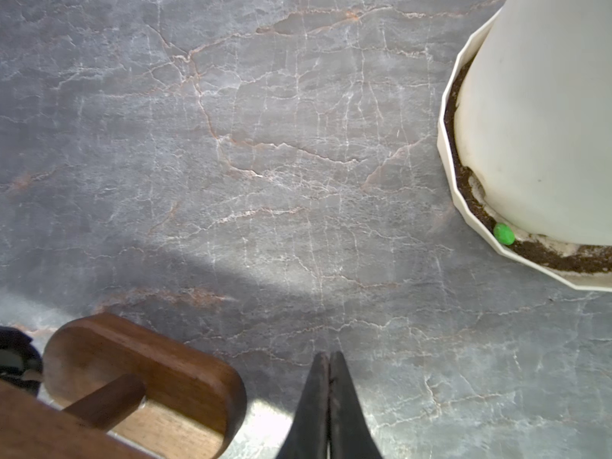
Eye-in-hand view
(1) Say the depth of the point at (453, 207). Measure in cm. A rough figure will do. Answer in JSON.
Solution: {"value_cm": 15}
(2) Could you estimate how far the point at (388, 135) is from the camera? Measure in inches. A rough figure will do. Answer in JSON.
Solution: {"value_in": 7}
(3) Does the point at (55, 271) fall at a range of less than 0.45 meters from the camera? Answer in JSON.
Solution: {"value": true}
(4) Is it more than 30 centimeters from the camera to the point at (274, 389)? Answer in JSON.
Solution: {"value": false}
